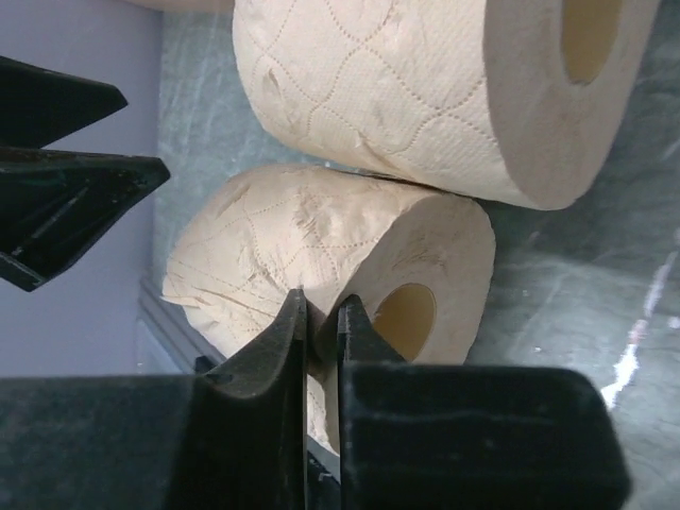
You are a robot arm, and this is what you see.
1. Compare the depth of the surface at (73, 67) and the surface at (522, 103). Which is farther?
surface at (73, 67)
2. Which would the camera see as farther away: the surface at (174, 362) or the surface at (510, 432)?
surface at (174, 362)
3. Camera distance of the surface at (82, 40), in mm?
439
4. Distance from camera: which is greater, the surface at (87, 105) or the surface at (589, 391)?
surface at (87, 105)
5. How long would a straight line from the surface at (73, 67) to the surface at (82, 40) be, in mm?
29
